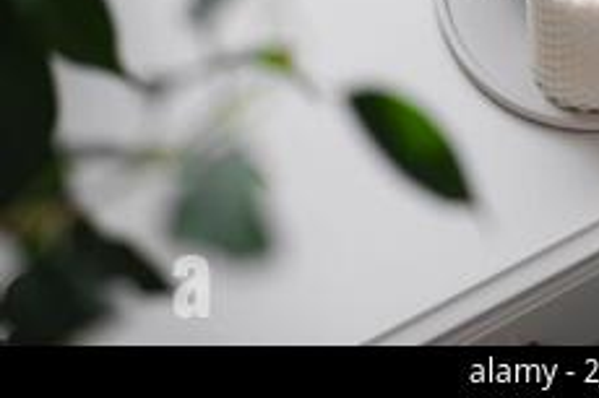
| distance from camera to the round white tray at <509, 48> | 108.4 cm |
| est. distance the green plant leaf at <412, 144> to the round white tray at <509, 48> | 39.5 cm |
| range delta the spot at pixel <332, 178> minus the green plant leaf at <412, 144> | 37.4 cm |
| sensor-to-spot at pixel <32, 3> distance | 72.3 cm |
